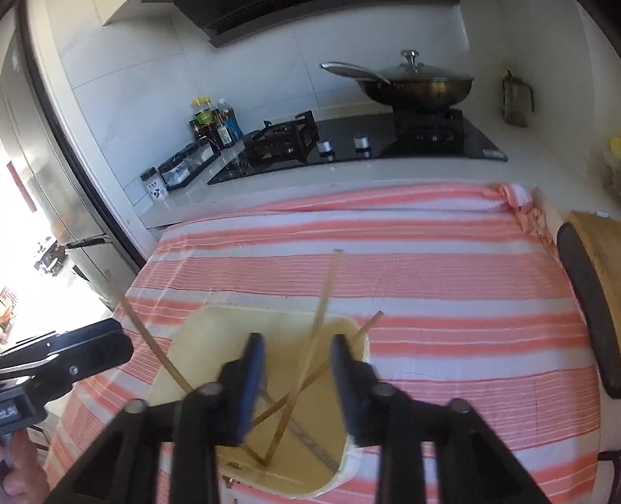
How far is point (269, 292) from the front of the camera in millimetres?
375

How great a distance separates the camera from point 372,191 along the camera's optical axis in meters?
0.440

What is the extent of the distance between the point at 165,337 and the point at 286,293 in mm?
215

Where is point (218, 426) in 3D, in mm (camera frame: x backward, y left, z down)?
(-65, 29, 55)

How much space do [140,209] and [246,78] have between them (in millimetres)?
656

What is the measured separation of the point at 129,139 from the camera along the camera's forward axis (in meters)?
0.618

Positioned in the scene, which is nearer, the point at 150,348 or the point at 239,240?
the point at 150,348

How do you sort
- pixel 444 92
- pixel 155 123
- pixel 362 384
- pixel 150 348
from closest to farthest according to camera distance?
pixel 362 384
pixel 150 348
pixel 444 92
pixel 155 123

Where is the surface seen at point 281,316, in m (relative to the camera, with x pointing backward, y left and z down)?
(-0.193, 0.022, 0.050)

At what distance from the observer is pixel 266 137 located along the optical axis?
2.280 feet

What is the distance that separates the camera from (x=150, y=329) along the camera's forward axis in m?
0.379

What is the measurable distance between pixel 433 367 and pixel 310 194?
371 millimetres

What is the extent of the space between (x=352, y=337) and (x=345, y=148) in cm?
51.7

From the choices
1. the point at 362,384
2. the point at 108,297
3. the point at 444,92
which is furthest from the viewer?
the point at 108,297

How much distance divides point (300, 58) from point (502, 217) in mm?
856

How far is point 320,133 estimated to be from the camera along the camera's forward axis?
73.5 centimetres

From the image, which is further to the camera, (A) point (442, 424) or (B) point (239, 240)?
(B) point (239, 240)

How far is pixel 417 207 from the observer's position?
0.420m

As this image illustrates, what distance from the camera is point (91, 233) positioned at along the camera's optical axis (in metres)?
0.750

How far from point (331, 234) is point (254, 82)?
81.8cm

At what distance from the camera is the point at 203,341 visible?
0.210 metres

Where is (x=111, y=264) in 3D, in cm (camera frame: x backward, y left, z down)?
(-86.4, 84.6, 3.6)
